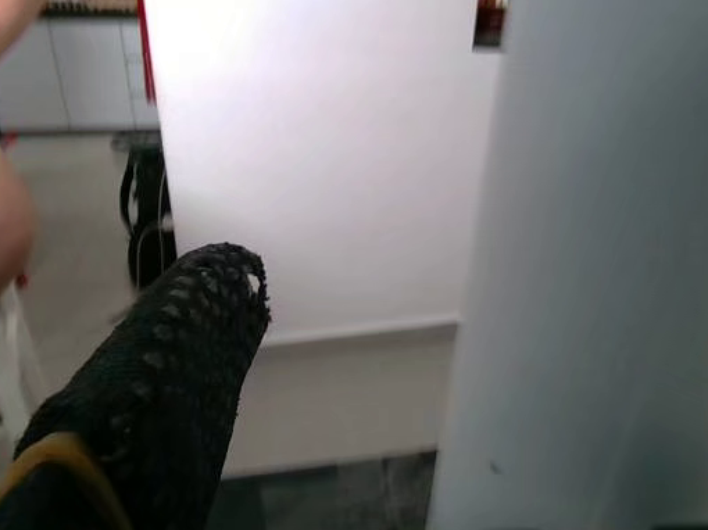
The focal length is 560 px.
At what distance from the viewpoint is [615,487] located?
0.203ft

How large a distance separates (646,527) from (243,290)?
62 mm

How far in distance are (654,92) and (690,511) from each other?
1.76 inches

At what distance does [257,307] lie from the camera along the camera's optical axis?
0.302 feet

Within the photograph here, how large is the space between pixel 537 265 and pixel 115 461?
0.157 ft

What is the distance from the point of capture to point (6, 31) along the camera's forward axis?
887mm

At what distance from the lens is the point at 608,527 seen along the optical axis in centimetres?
6.4

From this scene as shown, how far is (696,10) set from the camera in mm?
59

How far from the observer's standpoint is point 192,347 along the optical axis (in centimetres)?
7.2

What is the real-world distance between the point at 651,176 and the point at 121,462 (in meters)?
0.06

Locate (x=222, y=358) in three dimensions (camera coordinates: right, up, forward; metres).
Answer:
(-0.017, -0.013, 0.077)

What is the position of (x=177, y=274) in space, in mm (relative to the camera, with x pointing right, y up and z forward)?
(-26, -1, 85)

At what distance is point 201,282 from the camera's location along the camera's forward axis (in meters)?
0.08

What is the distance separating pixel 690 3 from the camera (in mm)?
60

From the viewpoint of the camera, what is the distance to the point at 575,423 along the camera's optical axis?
6.1 centimetres

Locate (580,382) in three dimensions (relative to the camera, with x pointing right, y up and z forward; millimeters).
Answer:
(24, -13, 59)
